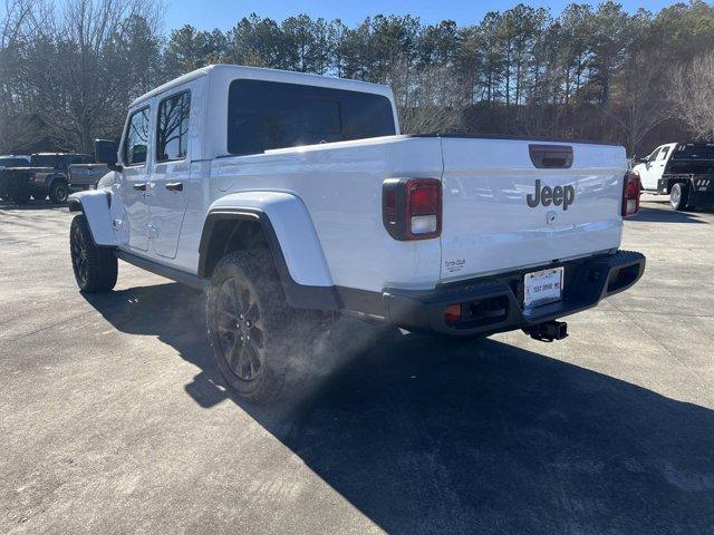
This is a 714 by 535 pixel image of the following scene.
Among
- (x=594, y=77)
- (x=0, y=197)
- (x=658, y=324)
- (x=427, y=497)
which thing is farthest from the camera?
(x=594, y=77)

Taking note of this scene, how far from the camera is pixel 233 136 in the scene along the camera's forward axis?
3.96m

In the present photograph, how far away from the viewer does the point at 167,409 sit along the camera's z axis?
11.2 feet

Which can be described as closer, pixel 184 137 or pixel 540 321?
pixel 540 321

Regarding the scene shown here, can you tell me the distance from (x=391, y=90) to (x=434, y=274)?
2949 mm

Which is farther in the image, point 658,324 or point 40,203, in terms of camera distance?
point 40,203

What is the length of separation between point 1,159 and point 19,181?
286 cm

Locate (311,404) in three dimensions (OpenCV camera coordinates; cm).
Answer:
(-28, 84, 343)

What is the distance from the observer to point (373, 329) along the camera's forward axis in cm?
493

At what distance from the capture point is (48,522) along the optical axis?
2355mm

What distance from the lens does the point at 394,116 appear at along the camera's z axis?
198 inches

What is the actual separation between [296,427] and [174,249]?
1981 millimetres

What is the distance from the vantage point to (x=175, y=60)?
4103 cm

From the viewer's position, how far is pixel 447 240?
2.65m

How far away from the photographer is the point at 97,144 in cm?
519

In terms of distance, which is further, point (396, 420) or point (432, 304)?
point (396, 420)

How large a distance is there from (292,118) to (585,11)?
142ft

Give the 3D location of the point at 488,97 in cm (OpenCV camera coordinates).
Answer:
(882, -1145, 3775)

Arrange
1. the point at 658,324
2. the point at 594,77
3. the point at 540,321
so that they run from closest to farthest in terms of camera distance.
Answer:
1. the point at 540,321
2. the point at 658,324
3. the point at 594,77

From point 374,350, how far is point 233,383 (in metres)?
1.29

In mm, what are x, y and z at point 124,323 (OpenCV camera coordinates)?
(-2183, 529, 5266)

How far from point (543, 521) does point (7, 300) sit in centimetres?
619

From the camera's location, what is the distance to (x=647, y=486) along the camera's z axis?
2551 millimetres
